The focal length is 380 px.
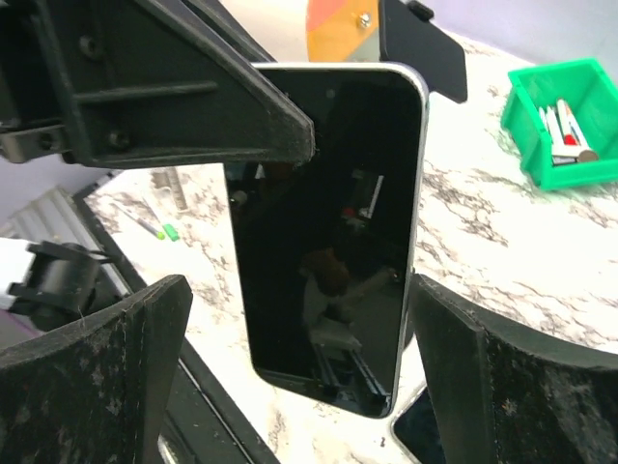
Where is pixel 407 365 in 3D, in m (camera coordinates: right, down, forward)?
(0.108, 0.149, 0.430)

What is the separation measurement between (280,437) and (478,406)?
379 millimetres

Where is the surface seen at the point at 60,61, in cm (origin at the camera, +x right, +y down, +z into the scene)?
(-7.9, -5.5, 11.8)

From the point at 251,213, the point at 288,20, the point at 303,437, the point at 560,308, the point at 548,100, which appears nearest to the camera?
the point at 251,213

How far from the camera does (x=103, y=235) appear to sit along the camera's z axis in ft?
1.944

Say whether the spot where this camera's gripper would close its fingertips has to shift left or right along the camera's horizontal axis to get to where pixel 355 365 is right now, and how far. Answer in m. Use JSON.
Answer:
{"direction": "right", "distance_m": 0.025}

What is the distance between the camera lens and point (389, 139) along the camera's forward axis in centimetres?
11.2

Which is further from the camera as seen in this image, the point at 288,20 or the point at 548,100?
the point at 548,100

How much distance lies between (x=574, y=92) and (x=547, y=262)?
0.920 feet

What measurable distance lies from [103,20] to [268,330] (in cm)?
13.3

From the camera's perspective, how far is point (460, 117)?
61.4 centimetres

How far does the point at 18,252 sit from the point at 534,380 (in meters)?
0.467

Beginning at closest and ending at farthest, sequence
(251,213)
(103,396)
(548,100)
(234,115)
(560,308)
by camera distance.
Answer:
(103,396), (234,115), (251,213), (560,308), (548,100)

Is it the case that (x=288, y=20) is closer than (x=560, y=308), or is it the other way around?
(x=560, y=308)

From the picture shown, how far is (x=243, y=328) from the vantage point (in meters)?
0.482

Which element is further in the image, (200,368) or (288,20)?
(288,20)

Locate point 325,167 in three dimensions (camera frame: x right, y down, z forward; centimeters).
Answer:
(0.5, -2.2, 12.5)

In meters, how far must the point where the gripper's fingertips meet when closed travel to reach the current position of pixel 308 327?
0.025

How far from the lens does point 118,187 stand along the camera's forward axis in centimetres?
64.1

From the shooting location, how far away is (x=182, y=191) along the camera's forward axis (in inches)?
24.00

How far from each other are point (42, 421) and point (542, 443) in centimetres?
8.9

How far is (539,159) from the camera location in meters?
0.492

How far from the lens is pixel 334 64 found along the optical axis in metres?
0.110

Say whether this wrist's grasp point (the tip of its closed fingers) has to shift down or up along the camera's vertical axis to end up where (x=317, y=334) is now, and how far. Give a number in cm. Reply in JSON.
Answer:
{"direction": "down", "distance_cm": 2.3}

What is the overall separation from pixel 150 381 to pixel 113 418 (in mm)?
21

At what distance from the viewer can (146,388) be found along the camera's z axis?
0.109 m

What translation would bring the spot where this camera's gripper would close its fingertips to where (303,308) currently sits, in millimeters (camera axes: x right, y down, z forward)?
(2, 12, 10)
